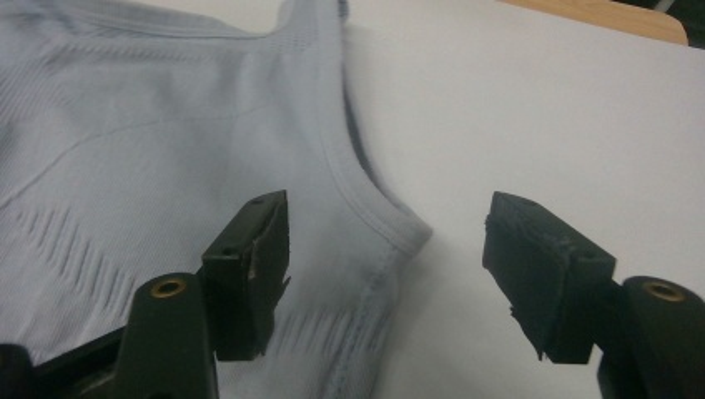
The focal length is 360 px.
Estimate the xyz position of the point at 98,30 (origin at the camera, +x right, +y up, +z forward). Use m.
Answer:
(-0.184, 0.122, 0.260)

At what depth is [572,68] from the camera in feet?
0.860

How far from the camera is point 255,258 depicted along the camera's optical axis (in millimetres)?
73

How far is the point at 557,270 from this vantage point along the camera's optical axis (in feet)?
0.226

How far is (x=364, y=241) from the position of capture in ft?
0.578

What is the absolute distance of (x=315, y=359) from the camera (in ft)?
0.466

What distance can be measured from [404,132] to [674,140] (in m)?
0.170

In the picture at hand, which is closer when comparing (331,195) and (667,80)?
(331,195)

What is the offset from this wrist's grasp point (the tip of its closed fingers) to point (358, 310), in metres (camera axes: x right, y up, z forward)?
(-0.006, -0.042, 0.046)

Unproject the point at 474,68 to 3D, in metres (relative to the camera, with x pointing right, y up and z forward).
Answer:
(0.088, 0.093, 0.258)

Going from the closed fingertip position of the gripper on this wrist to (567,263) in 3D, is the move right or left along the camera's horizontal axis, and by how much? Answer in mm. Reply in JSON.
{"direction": "right", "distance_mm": 31}

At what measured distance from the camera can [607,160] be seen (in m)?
0.214

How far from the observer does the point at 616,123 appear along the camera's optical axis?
23.1 centimetres

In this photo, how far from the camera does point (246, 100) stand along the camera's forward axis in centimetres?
23.0

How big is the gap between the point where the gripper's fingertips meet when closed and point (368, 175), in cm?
9.1

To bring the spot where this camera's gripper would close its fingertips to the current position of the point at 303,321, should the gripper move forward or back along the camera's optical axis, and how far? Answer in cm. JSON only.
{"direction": "forward", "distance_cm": 3.9}

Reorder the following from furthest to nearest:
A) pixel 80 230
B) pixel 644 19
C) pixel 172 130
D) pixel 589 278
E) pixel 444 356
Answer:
pixel 644 19
pixel 172 130
pixel 80 230
pixel 444 356
pixel 589 278

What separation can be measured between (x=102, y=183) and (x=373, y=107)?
0.528 feet

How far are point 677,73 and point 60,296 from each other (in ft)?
1.332

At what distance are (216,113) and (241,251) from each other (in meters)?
0.179

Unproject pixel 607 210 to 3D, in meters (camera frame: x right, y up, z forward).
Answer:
(0.138, -0.006, 0.194)

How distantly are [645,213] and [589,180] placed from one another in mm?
32

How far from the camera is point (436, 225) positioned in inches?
7.31

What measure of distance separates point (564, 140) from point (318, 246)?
166 millimetres

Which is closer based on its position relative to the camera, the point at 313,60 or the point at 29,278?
the point at 29,278

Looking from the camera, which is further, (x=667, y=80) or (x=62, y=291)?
(x=667, y=80)

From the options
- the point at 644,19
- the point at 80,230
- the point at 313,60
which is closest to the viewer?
the point at 80,230
